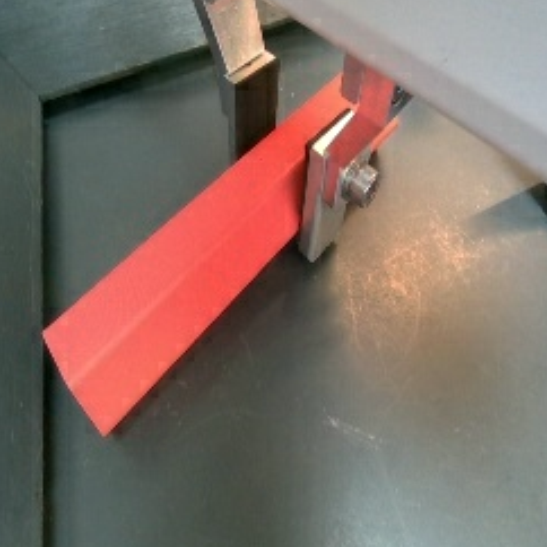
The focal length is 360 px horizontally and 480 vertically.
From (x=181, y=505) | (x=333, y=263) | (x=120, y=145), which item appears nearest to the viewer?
(x=181, y=505)

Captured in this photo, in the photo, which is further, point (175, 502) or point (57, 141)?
point (57, 141)

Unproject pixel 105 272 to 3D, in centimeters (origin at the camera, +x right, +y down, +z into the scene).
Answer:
(-6.9, 0.0, 14.3)

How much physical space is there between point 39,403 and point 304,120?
0.12 meters

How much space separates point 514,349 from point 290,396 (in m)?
0.08

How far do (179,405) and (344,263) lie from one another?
76mm

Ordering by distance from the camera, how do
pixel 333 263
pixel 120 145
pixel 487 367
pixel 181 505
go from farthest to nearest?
pixel 120 145
pixel 333 263
pixel 487 367
pixel 181 505

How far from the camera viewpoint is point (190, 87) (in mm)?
203

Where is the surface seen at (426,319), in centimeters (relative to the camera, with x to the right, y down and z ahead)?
(5.7, 1.3, 13.3)

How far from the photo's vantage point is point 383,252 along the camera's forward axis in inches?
5.82

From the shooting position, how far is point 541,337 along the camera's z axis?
13.0cm

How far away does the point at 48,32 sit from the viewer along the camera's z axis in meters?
0.18

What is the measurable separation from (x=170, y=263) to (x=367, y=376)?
7.2 cm

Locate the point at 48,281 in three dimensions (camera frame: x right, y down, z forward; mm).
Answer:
(-92, 2, 141)

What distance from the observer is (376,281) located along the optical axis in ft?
0.46

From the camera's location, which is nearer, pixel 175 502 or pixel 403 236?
pixel 175 502

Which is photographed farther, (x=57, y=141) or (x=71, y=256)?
(x=57, y=141)

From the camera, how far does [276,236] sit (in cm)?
13.8

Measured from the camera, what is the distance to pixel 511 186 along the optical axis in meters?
0.17

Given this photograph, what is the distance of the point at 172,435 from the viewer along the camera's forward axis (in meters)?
0.11

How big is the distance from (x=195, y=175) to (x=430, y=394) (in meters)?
0.12

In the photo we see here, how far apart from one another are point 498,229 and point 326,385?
94 mm

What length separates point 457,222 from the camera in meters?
0.15
